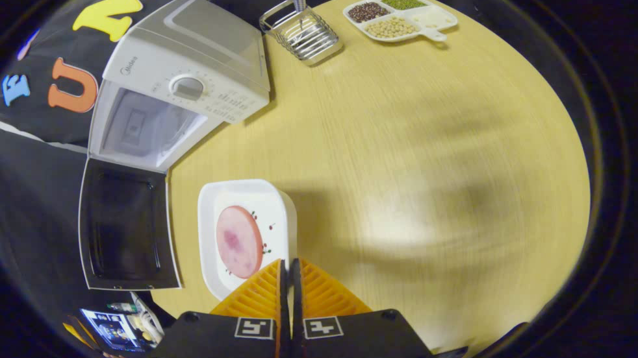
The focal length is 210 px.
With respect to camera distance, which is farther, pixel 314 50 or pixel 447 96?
pixel 314 50

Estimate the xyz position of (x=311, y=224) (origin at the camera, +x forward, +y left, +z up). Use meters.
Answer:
(0.232, 0.007, -0.058)

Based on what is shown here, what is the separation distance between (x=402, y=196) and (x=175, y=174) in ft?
1.705

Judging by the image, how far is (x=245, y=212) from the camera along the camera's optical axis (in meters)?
0.195

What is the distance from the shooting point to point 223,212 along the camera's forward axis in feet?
0.698

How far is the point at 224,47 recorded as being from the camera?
0.737 feet

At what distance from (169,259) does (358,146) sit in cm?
48.6

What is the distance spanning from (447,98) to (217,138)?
38.6 centimetres

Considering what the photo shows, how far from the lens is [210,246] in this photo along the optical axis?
0.727 ft

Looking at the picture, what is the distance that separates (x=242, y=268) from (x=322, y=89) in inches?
10.50

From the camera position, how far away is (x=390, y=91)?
211mm

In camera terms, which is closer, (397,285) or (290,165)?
(397,285)

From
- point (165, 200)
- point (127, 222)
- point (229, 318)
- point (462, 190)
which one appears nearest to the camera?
point (229, 318)

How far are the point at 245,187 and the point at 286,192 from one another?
76mm

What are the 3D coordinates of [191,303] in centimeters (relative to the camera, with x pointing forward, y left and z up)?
(33.5, 28.1, -34.0)

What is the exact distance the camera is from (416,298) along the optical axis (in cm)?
15.6

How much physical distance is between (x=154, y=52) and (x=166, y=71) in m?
0.035

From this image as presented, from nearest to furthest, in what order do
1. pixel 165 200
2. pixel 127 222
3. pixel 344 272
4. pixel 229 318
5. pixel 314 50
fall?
pixel 229 318
pixel 344 272
pixel 314 50
pixel 127 222
pixel 165 200

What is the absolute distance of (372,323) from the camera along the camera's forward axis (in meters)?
0.062

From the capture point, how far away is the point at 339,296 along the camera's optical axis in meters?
0.094

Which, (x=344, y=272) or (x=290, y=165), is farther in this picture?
(x=290, y=165)

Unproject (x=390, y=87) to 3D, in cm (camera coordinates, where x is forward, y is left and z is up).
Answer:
(21.1, -8.7, 11.8)

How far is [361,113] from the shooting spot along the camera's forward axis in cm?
22.6
